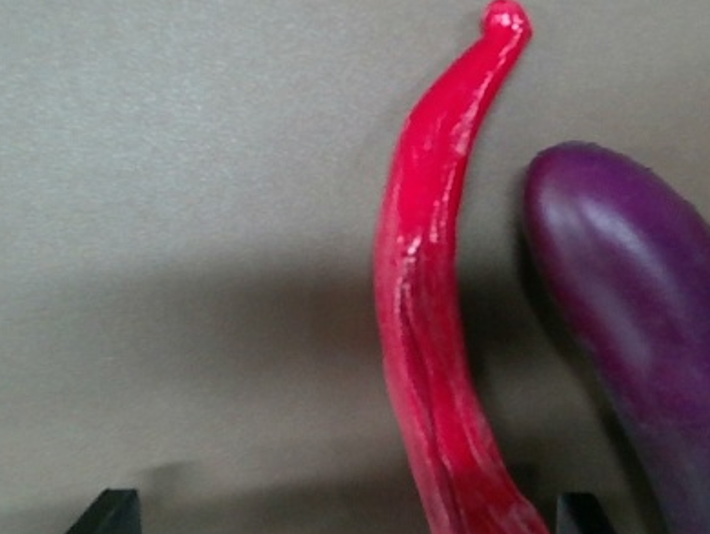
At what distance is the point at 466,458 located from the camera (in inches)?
6.15

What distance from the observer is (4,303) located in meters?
0.16

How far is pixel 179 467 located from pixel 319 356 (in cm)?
4.1

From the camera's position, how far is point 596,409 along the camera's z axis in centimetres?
17.6

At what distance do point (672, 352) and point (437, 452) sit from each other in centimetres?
5.5

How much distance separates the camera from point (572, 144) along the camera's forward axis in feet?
0.52

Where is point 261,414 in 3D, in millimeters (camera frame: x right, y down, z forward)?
(-22, 34, 168)

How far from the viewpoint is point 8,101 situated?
156 mm

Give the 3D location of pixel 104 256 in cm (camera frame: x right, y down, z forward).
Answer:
(-5.6, -0.3, 16.1)

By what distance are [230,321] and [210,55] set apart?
6.1 centimetres

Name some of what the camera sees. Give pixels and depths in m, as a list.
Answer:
- chili [434,343]: 0.154 m
- eggplant [679,343]: 0.147 m

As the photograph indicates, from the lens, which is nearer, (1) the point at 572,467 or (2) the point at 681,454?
(2) the point at 681,454

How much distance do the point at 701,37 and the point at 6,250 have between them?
17.2 centimetres

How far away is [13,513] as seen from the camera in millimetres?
165

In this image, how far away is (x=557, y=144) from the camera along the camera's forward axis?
16.0 centimetres

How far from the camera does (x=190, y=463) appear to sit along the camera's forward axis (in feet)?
0.55
